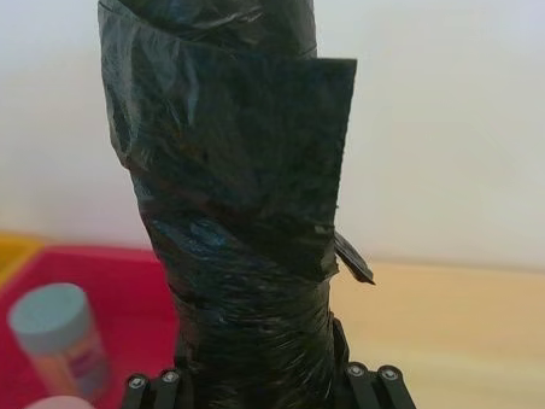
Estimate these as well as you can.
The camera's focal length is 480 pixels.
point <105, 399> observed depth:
0.330 m
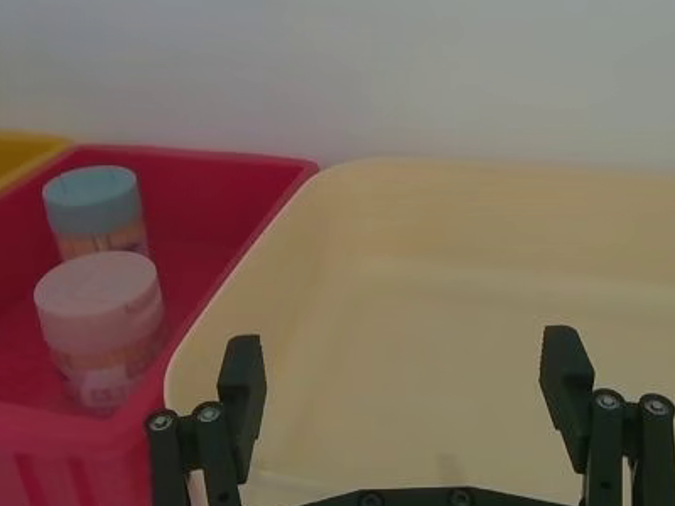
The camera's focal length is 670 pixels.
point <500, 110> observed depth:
0.384 m
